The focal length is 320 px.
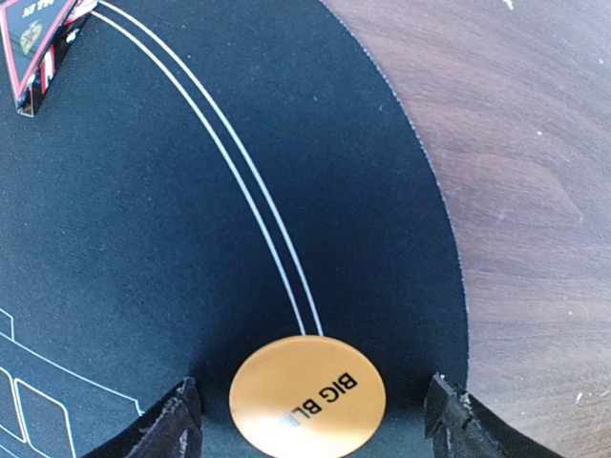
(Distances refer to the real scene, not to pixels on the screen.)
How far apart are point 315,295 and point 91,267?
7.4cm

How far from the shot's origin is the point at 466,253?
9.4 centimetres

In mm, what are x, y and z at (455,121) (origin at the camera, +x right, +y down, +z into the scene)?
(46, -33, 92)

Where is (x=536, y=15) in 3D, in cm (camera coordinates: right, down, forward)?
(9.2, -8.6, 9.0)

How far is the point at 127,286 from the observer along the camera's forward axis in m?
0.090

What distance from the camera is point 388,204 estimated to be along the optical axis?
9.1 centimetres

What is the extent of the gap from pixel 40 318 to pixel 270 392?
0.092m

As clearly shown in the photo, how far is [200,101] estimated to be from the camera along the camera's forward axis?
0.088 m

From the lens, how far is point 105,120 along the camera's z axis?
0.087 meters

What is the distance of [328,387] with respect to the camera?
0.087m

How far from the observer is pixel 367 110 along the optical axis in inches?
3.50

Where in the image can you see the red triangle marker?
[33,38]

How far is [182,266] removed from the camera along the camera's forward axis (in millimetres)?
90

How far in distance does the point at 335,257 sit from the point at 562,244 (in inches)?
3.42

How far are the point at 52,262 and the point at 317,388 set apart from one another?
0.328 feet
